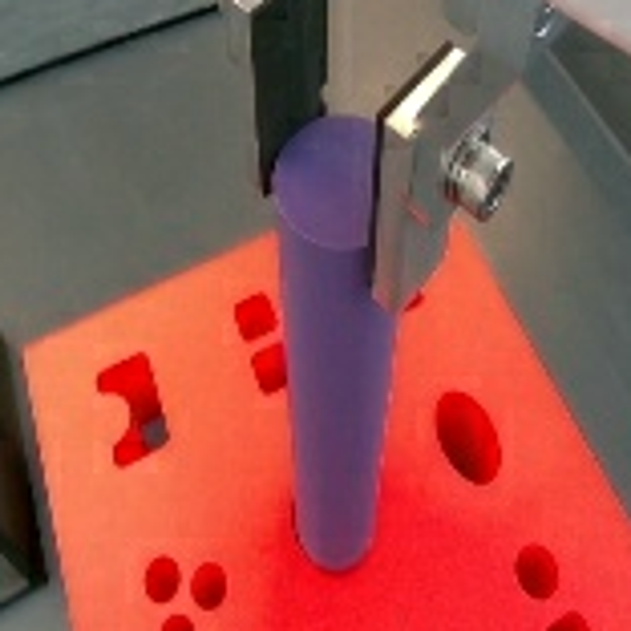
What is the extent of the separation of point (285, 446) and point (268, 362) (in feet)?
0.14

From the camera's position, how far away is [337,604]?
0.842 feet

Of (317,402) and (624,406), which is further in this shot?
(624,406)

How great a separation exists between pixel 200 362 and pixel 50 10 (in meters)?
0.28

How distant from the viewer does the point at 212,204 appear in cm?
41.3

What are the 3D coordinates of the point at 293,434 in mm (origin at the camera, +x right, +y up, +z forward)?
(-8, -30, 212)

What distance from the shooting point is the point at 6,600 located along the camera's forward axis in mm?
300

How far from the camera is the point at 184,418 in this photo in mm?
293

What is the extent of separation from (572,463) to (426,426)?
66mm

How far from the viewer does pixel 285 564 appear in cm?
26.4

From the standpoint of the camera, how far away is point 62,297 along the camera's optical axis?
0.38m

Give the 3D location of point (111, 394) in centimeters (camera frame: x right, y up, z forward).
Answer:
(-9.7, -2.8, 29.8)

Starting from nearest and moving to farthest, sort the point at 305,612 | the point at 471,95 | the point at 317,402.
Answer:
the point at 471,95, the point at 317,402, the point at 305,612

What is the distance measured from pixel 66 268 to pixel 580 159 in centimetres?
34.2

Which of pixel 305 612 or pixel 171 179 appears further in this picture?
pixel 171 179

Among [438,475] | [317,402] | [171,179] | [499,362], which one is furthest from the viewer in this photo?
[171,179]

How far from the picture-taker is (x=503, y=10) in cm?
10.3

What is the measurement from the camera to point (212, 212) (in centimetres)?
41.1

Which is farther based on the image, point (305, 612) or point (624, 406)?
point (624, 406)

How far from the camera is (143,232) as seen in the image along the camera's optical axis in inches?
15.86

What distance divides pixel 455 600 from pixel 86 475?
0.543 feet

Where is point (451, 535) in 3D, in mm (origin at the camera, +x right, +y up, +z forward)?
(58, -71, 269)

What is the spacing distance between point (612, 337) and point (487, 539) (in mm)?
157
